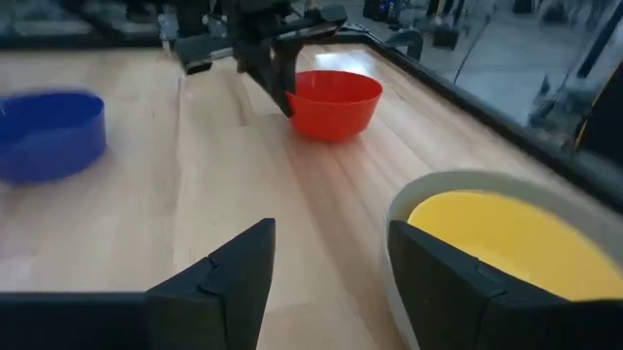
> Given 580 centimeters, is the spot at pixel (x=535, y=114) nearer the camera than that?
yes
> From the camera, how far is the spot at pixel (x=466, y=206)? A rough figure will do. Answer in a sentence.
The depth of the spot at pixel (x=466, y=206) is 24 centimeters.
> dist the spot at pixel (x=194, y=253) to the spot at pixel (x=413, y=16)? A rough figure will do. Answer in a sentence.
The 3D distance between the spot at pixel (x=194, y=253) and the spot at pixel (x=413, y=16) comes to 469 centimeters.
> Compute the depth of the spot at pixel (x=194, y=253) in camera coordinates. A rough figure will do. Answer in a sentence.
Relative to the camera, the spot at pixel (x=194, y=253) sits at a depth of 24 centimeters.
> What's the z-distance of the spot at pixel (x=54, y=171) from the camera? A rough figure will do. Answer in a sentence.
From the viewpoint of this photo, the spot at pixel (x=54, y=171) is 29 centimeters away.
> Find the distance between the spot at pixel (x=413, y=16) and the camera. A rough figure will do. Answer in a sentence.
The depth of the spot at pixel (x=413, y=16) is 413 centimeters.
